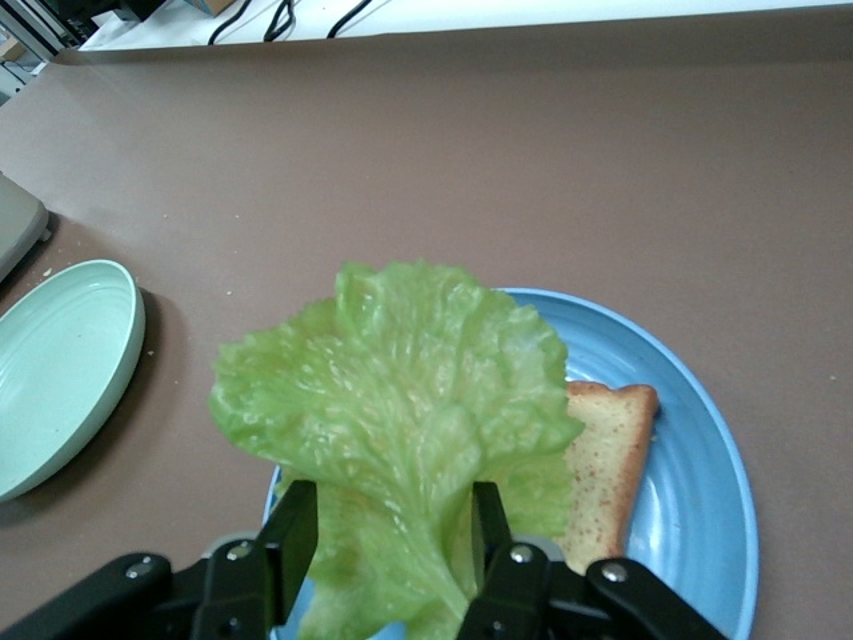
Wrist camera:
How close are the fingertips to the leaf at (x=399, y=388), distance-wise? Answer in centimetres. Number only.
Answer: 4.1
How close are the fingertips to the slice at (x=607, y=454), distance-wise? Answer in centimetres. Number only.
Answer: 8.4
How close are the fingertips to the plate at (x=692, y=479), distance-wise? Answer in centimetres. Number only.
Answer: 11.1
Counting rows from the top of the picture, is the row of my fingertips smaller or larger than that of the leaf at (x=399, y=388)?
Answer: larger
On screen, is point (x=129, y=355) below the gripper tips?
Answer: no
